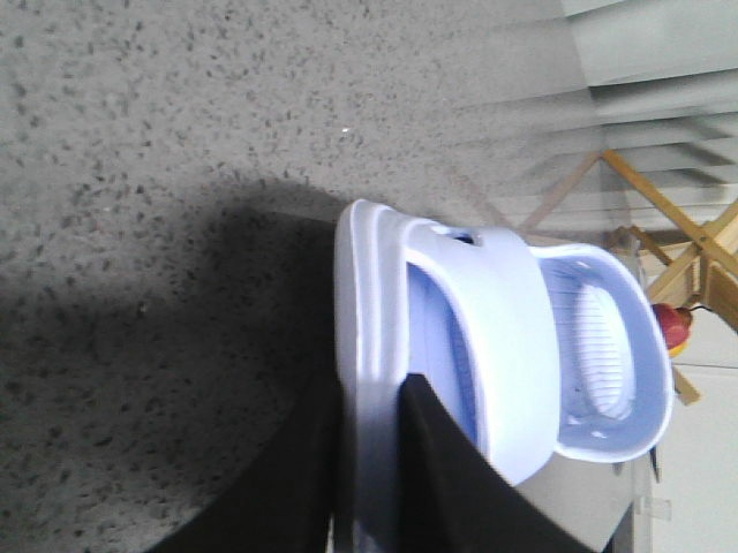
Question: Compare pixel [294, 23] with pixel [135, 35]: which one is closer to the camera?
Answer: pixel [135, 35]

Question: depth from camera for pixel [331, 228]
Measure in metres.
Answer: 0.210 m

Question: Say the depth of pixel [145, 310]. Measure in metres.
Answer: 0.138 m

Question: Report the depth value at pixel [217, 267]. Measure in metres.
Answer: 0.159 m

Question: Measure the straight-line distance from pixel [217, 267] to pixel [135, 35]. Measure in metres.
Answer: 0.062 m

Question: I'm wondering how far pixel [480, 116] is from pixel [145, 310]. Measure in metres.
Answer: 0.279 m

